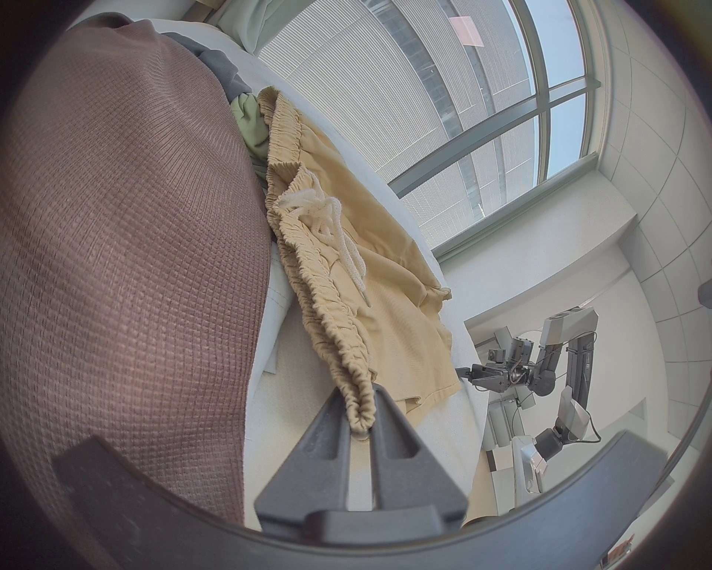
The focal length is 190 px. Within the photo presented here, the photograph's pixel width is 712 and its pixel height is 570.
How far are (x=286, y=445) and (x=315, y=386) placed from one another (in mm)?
40

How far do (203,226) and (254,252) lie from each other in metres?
0.031

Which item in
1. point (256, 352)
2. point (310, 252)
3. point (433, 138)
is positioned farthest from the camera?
point (433, 138)

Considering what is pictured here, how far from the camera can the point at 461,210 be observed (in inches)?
68.56

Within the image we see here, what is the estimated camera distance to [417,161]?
1311 millimetres

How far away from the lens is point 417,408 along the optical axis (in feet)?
0.570

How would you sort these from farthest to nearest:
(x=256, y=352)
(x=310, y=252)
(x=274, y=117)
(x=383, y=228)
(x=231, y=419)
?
(x=383, y=228) > (x=274, y=117) > (x=310, y=252) > (x=256, y=352) > (x=231, y=419)

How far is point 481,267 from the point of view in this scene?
1.883 metres

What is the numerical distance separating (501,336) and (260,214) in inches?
105.51

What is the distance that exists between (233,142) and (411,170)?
61.82 inches

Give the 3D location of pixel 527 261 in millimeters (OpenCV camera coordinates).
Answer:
(1788, -253, 1575)

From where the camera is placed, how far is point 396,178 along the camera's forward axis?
1415 mm

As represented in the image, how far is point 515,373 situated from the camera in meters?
0.344

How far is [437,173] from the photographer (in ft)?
4.274

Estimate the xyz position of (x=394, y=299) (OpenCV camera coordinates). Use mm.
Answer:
(50, 18, 240)

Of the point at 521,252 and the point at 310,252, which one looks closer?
the point at 310,252

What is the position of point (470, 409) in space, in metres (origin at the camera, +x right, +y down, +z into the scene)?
(0.281, 0.303, 0.376)

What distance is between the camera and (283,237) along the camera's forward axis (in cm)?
10.3

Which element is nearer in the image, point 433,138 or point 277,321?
point 277,321

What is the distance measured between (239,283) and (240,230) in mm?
29

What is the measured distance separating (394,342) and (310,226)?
0.454 feet

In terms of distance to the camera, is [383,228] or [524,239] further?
[524,239]

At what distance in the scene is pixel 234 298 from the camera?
7.0cm
